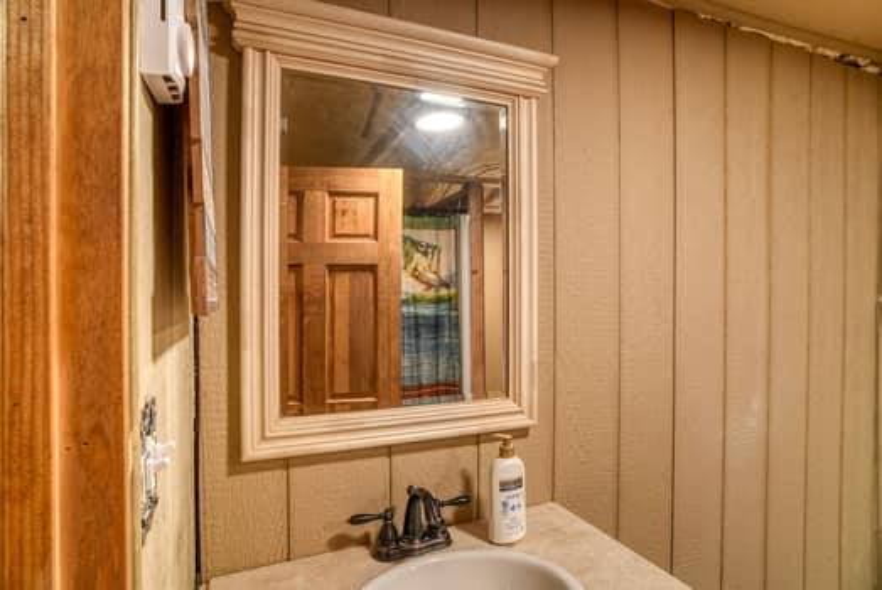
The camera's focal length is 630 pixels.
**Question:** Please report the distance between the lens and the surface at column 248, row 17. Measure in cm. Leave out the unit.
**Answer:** 103.3

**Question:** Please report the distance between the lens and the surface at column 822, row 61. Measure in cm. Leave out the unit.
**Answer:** 165.8

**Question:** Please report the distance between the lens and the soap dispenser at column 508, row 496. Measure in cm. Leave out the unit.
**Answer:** 113.6

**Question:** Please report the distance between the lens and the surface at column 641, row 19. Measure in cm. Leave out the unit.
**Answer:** 140.4

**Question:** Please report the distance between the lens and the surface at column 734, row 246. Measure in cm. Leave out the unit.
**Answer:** 152.2

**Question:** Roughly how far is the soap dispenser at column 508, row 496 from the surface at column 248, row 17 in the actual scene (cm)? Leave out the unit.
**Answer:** 93.5

